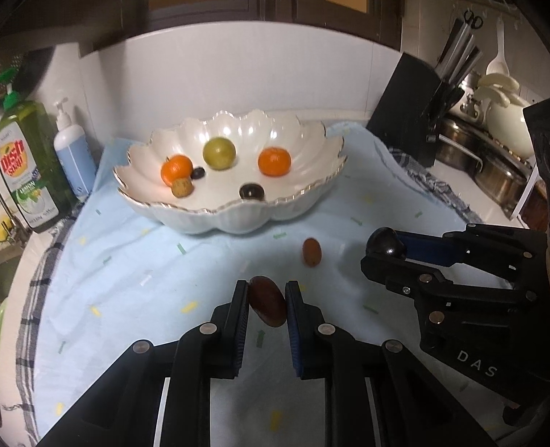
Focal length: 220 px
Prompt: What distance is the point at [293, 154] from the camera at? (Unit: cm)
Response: 32.8 cm from the camera.

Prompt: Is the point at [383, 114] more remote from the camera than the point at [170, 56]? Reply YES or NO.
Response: YES

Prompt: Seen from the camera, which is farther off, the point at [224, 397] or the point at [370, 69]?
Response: The point at [370, 69], by depth.

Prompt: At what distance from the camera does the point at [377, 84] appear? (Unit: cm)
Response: 43.5 cm from the camera.

